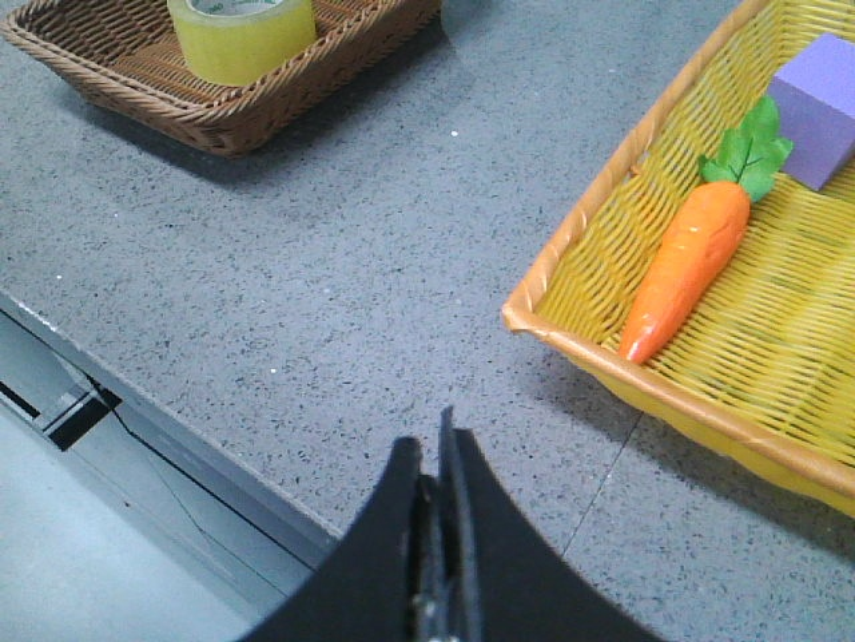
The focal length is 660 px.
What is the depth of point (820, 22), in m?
0.466
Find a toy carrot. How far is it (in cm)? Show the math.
Position in the image: (704, 233)
Endpoints: (676, 215), (735, 249)
Size in the image = sqrt((735 - 676)**2 + (249 - 215)**2) = 68 px
Actual size ~ 3.7 cm
Distance = focal length * actual size / size in the image = 660 * 3.7 / 68 = 35.9 cm
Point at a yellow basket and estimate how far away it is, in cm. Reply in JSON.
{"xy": [755, 377], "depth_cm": 34.0}
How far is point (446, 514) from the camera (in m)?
0.096
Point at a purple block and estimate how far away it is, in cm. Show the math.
Position in the image: (811, 90)
Endpoints: (811, 43), (811, 186)
Size in the image = 186 - 43 = 143 px
Actual size ~ 8.7 cm
Distance = focal length * actual size / size in the image = 660 * 8.7 / 143 = 40.2 cm
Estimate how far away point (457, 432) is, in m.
0.112
